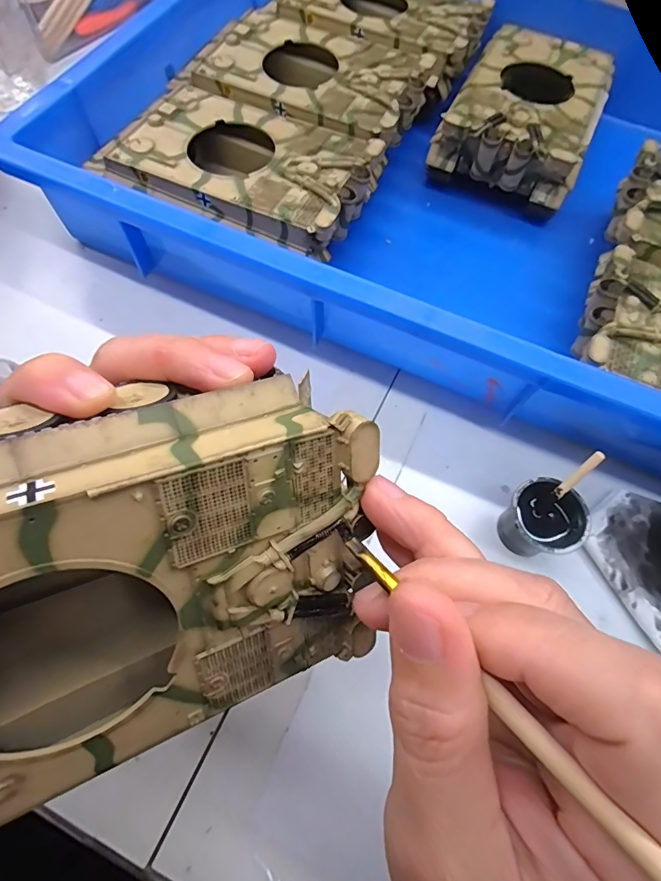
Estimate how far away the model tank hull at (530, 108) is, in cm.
35.2
